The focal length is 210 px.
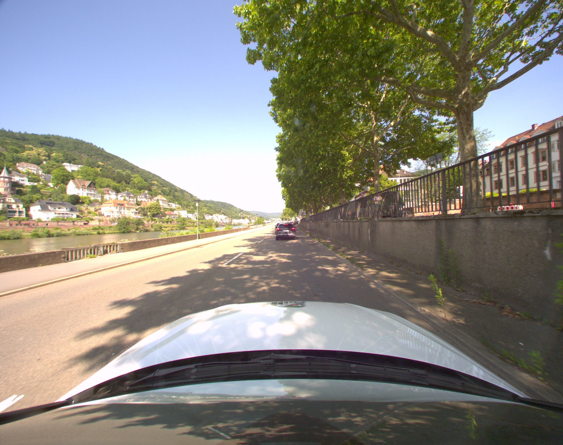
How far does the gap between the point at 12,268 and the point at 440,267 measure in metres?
13.5

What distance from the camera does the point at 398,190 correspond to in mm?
6616

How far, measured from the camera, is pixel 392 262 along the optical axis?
669cm

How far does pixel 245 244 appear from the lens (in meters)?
15.8

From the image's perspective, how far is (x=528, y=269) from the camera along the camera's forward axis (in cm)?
279

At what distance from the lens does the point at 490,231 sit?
3.43 meters

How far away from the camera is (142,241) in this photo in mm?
14176

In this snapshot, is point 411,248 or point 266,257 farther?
point 266,257

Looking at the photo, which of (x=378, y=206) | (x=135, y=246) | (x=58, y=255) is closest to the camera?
(x=378, y=206)

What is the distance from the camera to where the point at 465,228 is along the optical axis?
3897 mm

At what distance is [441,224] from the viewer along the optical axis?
4.52 metres

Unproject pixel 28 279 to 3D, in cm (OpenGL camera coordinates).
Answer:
(-778, -175, -640)

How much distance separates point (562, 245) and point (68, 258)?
14.6 meters

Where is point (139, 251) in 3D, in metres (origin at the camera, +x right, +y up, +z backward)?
(-9.17, -1.89, -13.20)

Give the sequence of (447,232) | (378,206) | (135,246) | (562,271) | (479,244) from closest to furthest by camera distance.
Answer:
1. (562,271)
2. (479,244)
3. (447,232)
4. (378,206)
5. (135,246)

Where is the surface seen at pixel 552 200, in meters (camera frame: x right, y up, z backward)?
(3.43, 0.26, -2.70)

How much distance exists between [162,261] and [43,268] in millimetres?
4063

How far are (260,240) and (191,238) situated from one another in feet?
25.7

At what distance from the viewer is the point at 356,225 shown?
1032 centimetres

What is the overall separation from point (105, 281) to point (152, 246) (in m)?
10.1

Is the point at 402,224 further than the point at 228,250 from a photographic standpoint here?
No

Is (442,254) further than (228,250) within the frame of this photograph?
No

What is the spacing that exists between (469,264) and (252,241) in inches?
599
